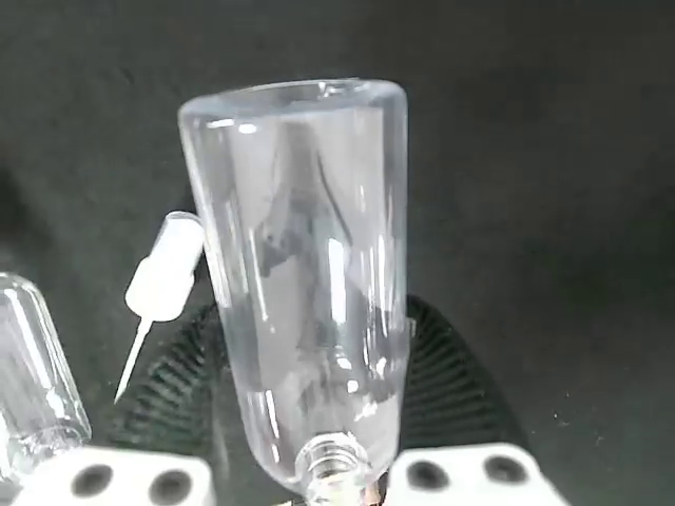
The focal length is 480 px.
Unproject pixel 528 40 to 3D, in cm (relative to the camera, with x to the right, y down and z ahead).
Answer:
(6.4, -6.7, 15.6)

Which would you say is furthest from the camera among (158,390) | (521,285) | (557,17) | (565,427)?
(565,427)

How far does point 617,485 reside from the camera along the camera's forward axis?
24.8cm

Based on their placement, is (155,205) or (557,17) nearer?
(557,17)

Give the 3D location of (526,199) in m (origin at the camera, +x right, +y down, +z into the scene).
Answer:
(0.074, -0.018, 0.182)

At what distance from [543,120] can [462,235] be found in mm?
51

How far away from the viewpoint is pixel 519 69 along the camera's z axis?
6.30 inches

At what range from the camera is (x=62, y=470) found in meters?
0.076

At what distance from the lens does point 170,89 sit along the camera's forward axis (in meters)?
0.170

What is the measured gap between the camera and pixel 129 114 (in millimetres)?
175

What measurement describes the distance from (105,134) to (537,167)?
0.524 feet

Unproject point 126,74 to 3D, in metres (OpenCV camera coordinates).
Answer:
(-0.072, -0.060, 0.169)

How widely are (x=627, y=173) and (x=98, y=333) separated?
0.232 meters

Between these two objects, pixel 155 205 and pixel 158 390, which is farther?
pixel 155 205

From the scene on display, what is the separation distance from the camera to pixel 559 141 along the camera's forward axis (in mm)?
171

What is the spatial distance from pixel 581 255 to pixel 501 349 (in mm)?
54

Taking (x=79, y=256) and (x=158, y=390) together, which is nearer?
(x=158, y=390)

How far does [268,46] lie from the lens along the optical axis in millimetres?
161

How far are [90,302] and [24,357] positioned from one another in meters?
0.037

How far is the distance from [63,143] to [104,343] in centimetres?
9.6

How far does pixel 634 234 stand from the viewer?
0.186 metres

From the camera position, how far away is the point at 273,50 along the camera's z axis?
0.529ft

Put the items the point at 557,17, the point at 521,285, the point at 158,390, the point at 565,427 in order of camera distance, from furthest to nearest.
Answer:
the point at 565,427 > the point at 521,285 > the point at 557,17 > the point at 158,390
